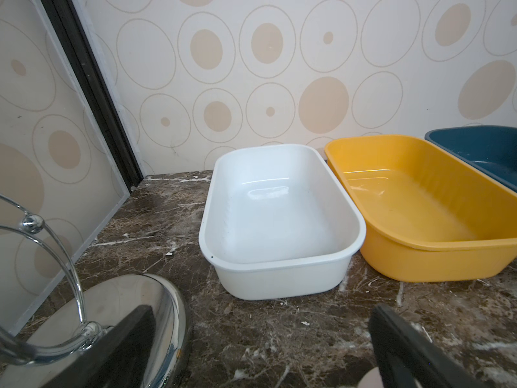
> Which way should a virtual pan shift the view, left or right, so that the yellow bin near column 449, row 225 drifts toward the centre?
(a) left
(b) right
(b)
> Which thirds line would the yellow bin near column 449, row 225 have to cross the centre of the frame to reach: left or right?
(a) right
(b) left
(b)
